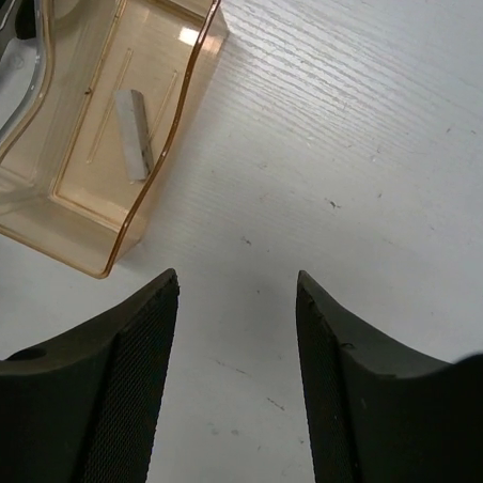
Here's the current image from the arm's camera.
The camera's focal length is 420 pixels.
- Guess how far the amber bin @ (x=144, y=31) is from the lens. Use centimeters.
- 25.8 cm.
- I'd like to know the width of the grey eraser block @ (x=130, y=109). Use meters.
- 0.018 m.
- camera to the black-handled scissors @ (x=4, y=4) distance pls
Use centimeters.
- 23.2 cm.
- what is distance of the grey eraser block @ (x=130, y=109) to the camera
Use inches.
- 9.9 in.
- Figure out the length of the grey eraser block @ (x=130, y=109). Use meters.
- 0.054 m.
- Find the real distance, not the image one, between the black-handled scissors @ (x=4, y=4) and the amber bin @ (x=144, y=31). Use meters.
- 0.077 m.
